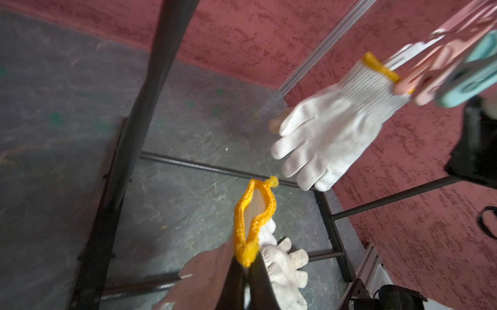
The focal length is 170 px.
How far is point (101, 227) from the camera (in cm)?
22.3
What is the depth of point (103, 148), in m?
0.287
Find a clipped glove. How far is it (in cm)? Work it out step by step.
Pixel: (332, 125)
Opposite edges: (309, 97), (366, 147)
Apparent span = sqrt((366 - 309)**2 + (147 - 97)**2) = 76 px
Physical span ~ 10.2 cm
Depth = focal length * physical span / apparent span = 170 * 10.2 / 76 = 22.8 cm
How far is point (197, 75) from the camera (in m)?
0.529
